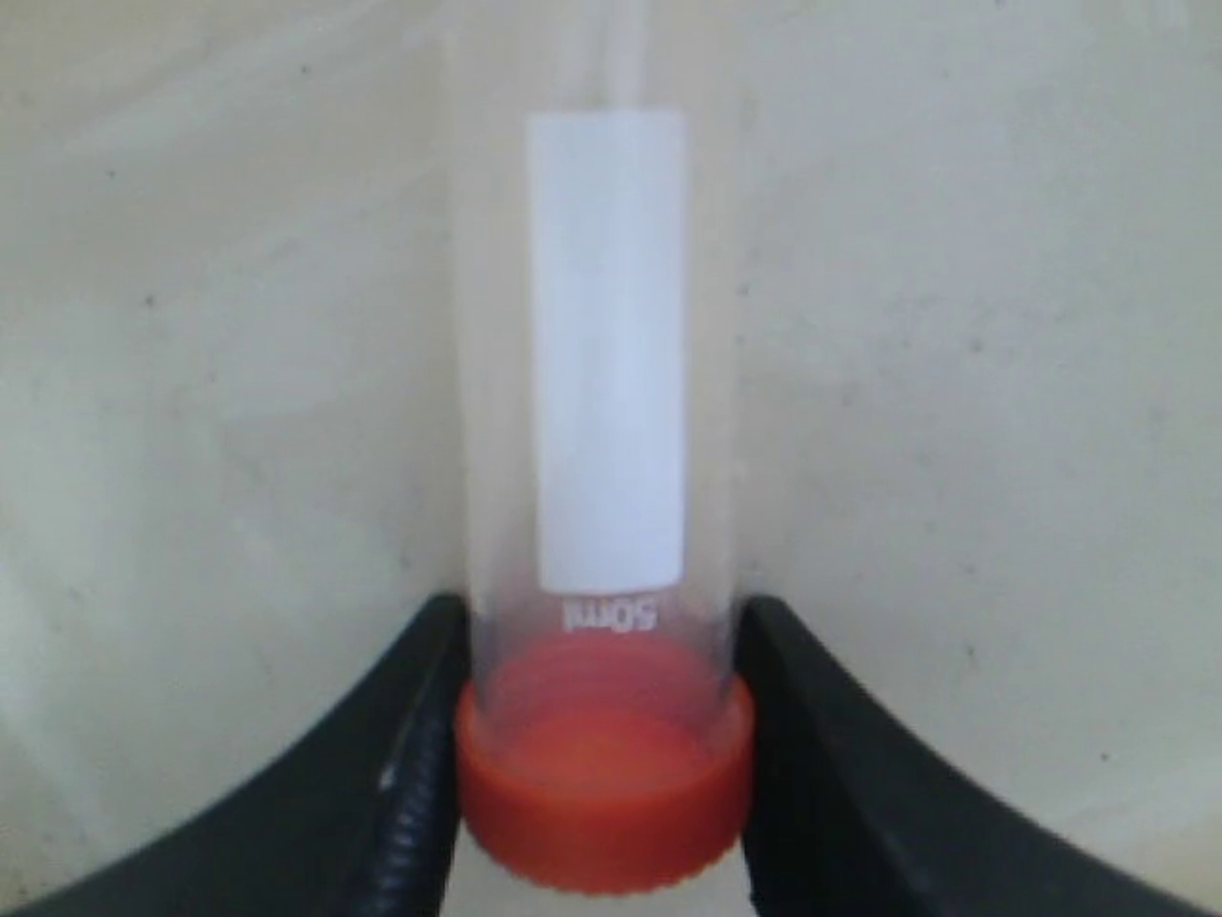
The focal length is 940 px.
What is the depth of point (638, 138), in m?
0.098
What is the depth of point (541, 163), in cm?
9.8
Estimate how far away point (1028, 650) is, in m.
0.125
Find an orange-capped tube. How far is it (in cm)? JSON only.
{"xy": [604, 715], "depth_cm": 9.0}
